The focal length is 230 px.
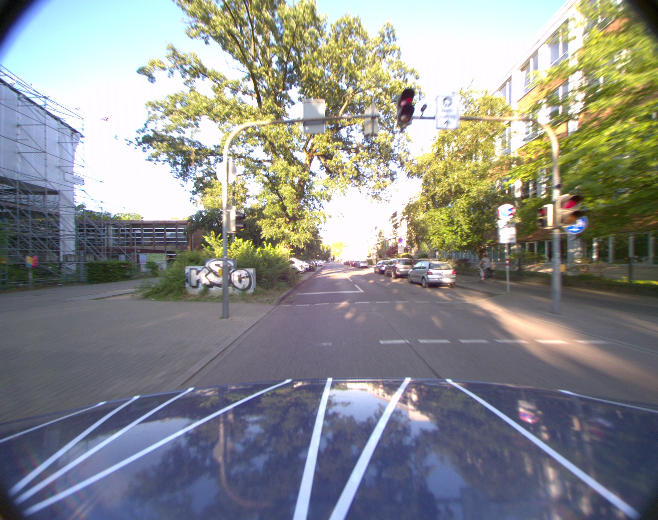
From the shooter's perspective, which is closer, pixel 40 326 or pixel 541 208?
pixel 40 326

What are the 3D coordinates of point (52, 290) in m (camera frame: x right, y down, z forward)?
(-13.77, 1.40, 11.47)

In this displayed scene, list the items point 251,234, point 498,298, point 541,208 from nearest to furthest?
1. point 541,208
2. point 498,298
3. point 251,234

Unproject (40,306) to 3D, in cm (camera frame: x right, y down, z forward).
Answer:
(-978, 149, 780)

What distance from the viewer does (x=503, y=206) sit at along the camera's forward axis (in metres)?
15.0

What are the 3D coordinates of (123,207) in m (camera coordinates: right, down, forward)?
(-22.77, -6.07, 25.44)

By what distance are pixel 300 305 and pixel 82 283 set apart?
604 inches

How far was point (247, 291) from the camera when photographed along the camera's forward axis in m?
9.19

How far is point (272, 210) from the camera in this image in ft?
48.1

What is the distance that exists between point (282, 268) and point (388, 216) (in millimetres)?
54435

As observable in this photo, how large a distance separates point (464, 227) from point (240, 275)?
1512cm

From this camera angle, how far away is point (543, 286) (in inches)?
483

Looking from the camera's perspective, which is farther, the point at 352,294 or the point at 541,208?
the point at 352,294

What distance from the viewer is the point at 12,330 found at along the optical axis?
5.29 metres

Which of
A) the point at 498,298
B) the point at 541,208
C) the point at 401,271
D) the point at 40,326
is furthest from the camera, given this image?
the point at 401,271

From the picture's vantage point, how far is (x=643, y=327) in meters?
6.09

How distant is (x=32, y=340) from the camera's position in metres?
4.84

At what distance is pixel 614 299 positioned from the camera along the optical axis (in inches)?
358

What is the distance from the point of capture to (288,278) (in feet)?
40.3

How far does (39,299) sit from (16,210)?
50.0ft

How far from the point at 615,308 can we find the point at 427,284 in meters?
6.42

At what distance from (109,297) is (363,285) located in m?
14.2

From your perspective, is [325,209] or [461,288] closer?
[461,288]
